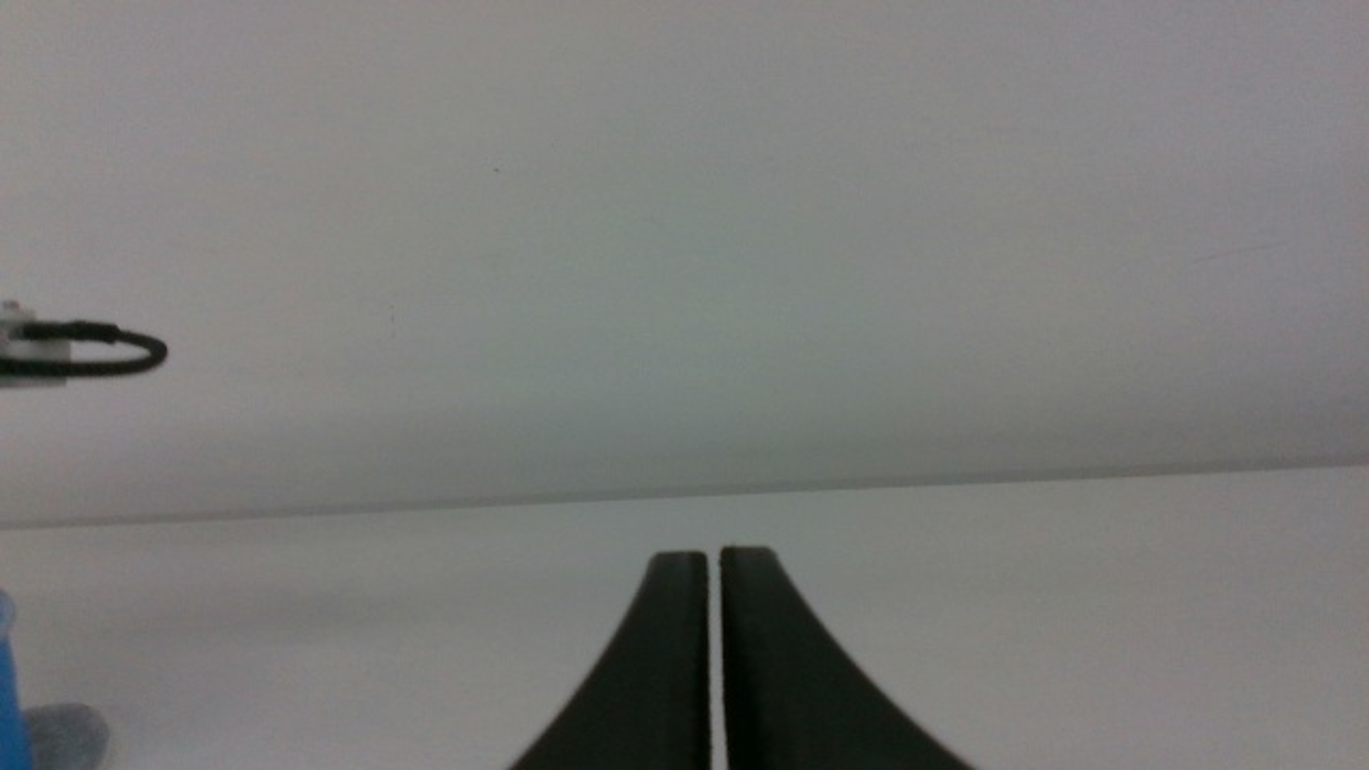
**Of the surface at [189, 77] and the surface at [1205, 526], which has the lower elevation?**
The surface at [1205, 526].

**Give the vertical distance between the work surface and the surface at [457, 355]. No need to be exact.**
76mm.

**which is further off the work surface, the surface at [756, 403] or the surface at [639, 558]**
The surface at [756, 403].

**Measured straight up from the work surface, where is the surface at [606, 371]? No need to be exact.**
60mm.

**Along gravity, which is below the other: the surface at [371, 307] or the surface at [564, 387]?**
The surface at [564, 387].

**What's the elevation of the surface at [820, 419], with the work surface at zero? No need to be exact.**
16mm.

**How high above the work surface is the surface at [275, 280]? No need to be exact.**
134mm.

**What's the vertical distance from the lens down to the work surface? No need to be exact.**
285mm.

